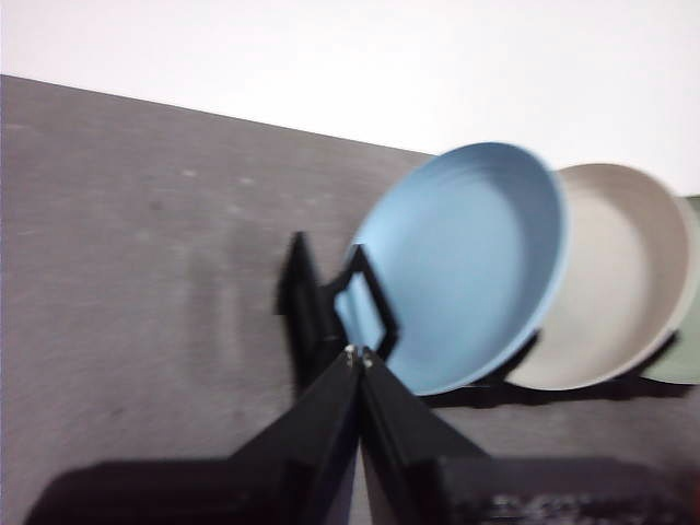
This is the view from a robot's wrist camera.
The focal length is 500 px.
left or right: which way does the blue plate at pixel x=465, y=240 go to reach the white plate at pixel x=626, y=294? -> right
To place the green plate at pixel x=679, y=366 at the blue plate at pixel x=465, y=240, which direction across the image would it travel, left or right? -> left
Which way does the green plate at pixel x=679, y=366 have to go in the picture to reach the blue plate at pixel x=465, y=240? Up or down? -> up
